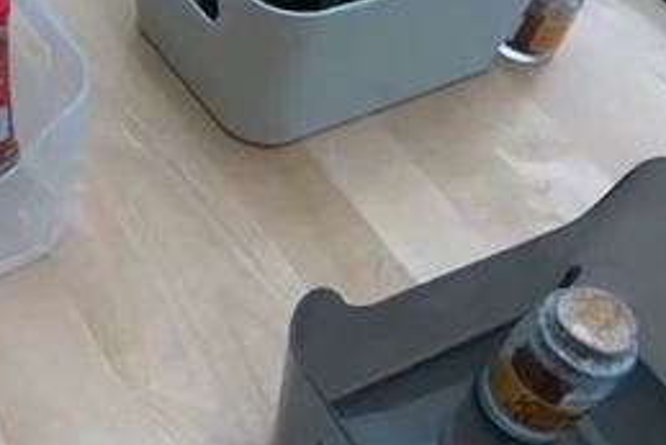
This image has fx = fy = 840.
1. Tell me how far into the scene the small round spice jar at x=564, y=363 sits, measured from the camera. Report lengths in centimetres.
Approx. 29.3 cm
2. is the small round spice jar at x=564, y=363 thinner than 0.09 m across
Yes
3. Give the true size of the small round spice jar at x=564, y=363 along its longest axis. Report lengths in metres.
Approx. 0.065 m
